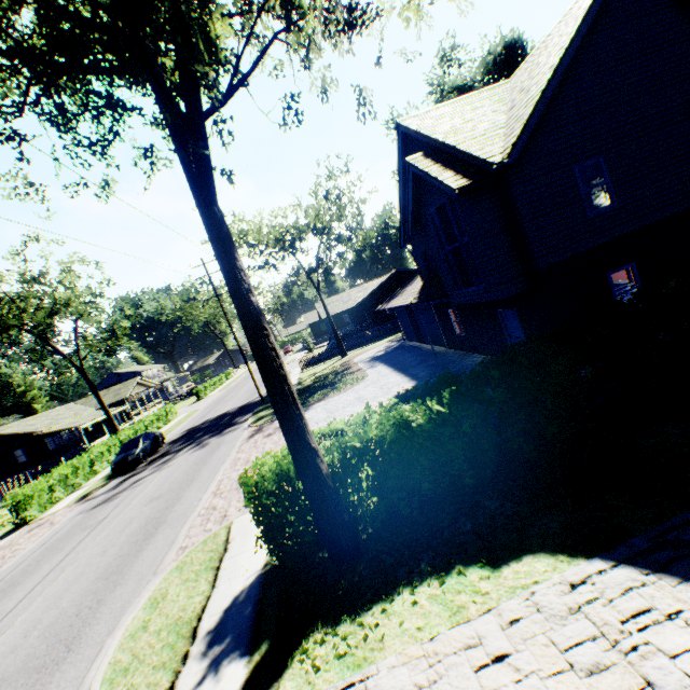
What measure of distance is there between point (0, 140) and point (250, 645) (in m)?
13.1

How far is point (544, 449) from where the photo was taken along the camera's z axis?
7293mm

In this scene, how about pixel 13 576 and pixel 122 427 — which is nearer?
pixel 13 576

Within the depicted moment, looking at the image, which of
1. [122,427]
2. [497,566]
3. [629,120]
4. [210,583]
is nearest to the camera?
[497,566]

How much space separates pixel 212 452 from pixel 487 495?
1594cm

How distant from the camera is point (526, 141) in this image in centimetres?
1053

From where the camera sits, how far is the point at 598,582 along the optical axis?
4.61 m

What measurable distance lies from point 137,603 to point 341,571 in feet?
17.6

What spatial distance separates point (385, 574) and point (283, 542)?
2178 millimetres

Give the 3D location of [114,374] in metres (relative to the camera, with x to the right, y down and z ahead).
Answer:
(-47.79, 6.16, 71.62)

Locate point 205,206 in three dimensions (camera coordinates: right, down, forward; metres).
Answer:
(-2.63, -2.61, 6.49)

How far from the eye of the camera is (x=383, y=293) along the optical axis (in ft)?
140

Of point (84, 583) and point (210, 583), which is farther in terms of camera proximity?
point (84, 583)

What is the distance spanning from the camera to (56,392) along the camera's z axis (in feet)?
241

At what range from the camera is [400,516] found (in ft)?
24.1

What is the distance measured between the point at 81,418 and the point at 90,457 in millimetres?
24033

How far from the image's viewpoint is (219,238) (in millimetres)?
6477

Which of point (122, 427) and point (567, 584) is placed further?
point (122, 427)

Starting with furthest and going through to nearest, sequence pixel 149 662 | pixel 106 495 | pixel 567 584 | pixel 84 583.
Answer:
1. pixel 106 495
2. pixel 84 583
3. pixel 149 662
4. pixel 567 584

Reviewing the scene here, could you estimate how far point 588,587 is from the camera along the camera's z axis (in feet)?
15.1

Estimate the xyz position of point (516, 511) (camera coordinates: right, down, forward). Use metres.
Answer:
(3.18, 3.08, 6.37)

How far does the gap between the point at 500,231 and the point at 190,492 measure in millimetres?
15268

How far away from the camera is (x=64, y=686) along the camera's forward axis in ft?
21.4
